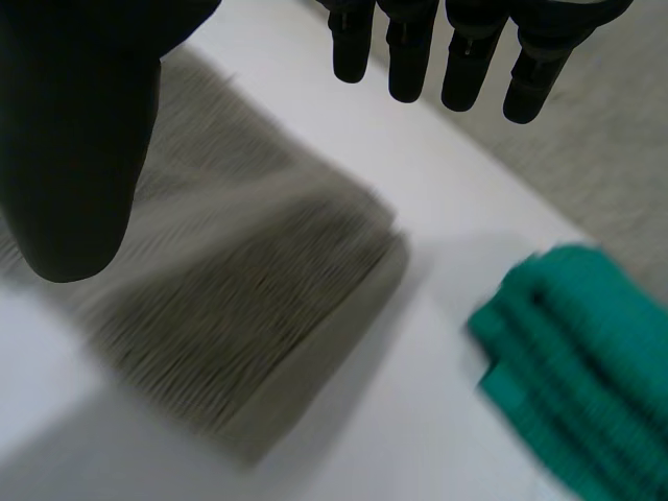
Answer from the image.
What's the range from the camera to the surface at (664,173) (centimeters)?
48.7 cm
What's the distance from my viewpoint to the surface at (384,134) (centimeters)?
44.6 cm
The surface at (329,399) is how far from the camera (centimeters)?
18.1 cm
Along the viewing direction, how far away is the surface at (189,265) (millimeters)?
189 mm
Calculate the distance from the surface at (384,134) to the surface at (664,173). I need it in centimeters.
34.5 cm
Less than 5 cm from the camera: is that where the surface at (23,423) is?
nope
